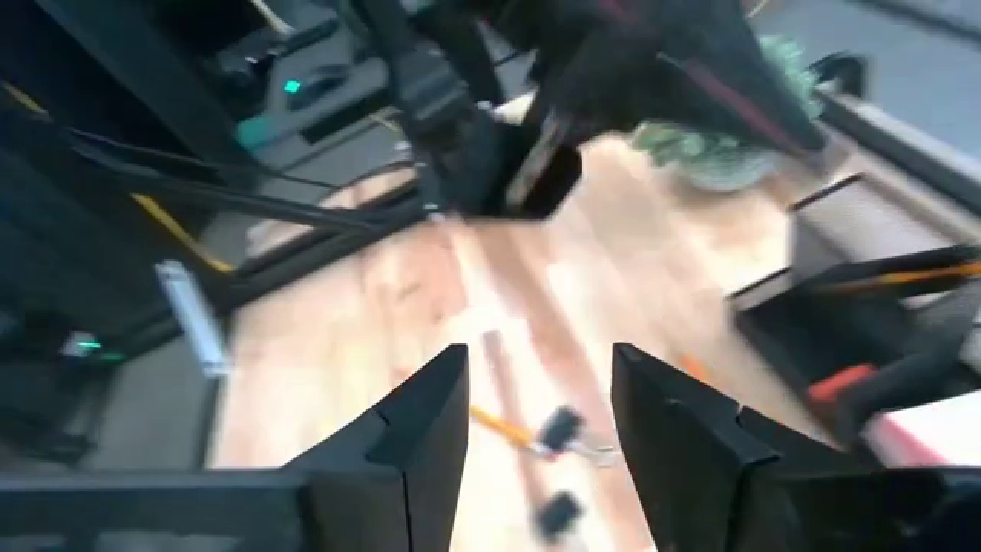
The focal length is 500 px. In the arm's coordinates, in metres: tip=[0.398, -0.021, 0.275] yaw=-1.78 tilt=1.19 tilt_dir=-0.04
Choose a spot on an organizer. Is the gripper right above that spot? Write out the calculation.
Organizer: pixel (859, 308)
Where the gripper would land: below the picture
Error right in the picture ≈ 0.144 m
Error up in the picture ≈ 0.147 m
Picture right, in the arm's axes = (cos(yaw), sin(yaw)) = (cos(-1.78), sin(-1.78)) = (-0.208, -0.978)
Picture up, in the arm's axes = (-sin(yaw), cos(yaw)) = (0.978, -0.208)
Move = error right · picture right + error up · picture up = 0.144 · (-0.208, -0.978) + 0.147 · (0.978, -0.208) = (0.114, -0.171) m
New position = tip + move = (0.398, -0.021) + (0.114, -0.171) = (0.512, -0.192) m
Length of the move = √(0.114² + (-0.171)²) = 0.206 m
Lined up (within 0.02 m)? 0.206 ≥ 0.02, so no
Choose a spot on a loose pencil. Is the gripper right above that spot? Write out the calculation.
Loose pencil: pixel (498, 422)
Where the gripper would land: below the picture
Error right in the picture ≈ -0.126 m
Error up in the picture ≈ 0.148 m
Picture right, in the arm's axes = (cos(yaw), sin(yaw)) = (cos(-1.78), sin(-1.78)) = (-0.208, -0.978)
Picture up, in the arm's axes = (-sin(yaw), cos(yaw)) = (0.978, -0.208)
Move = error right · picture right + error up · picture up = -0.126 · (-0.208, -0.978) + 0.148 · (0.978, -0.208) = (0.171, 0.092) m
New position = tip + move = (0.398, -0.021) + (0.171, 0.092) = (0.569, 0.071) m
Length of the move = √(0.171² + 0.092²) = 0.194 m
Lined up (within 0.02 m)? 0.194 ≥ 0.02, so no
